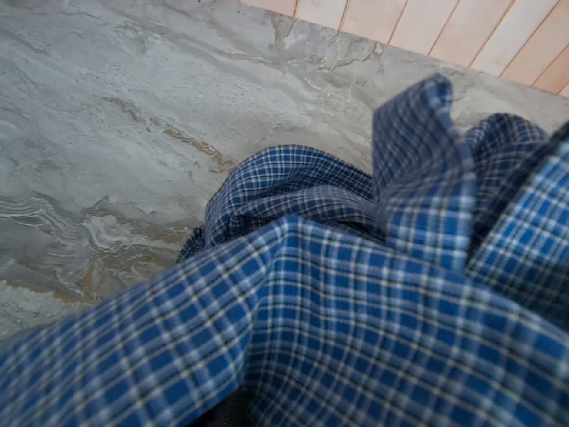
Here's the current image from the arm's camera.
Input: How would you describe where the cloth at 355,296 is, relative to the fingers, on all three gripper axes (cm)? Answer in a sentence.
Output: The three-part move needed to put the fingertips on the cloth at 355,296 is 0.8 centimetres right, 4.0 centimetres up and 0.5 centimetres back.
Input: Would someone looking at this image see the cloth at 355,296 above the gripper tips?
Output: Yes.
